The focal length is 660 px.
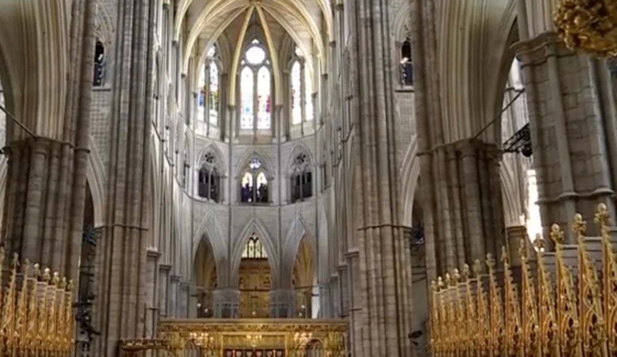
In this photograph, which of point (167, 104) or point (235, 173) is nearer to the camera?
point (167, 104)

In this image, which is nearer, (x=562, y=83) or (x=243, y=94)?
(x=562, y=83)

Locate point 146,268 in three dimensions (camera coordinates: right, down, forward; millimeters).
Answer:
(-5630, 3118, 22590)

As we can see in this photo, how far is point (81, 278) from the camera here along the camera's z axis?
72.5 feet

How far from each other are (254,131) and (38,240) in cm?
2561

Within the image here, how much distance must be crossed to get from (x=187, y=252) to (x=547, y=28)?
25843 millimetres

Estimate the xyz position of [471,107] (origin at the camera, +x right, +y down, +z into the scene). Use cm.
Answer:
(367, -161, 1539)

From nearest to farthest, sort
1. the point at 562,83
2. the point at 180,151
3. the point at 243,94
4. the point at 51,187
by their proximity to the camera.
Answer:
the point at 562,83 < the point at 51,187 < the point at 180,151 < the point at 243,94

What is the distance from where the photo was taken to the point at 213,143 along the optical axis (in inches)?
1446

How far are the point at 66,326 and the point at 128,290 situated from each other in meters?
6.74

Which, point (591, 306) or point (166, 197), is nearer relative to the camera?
point (591, 306)

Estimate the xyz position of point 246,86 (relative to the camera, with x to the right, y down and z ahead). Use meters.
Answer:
(-3.67, -5.37, 38.51)

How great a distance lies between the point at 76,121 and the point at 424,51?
26.3 feet

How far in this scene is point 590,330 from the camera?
21.0 feet

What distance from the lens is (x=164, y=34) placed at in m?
27.2

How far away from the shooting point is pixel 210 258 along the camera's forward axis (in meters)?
38.0

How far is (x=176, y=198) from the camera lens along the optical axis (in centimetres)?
3026

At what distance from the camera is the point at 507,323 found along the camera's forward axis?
8.63 meters

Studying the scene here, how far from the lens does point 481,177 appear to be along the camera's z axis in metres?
14.6

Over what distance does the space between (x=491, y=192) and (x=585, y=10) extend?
12386 millimetres

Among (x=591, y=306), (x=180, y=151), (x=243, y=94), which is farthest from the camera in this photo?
(x=243, y=94)

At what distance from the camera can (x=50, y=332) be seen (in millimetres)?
10524

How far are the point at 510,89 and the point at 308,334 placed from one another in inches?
414
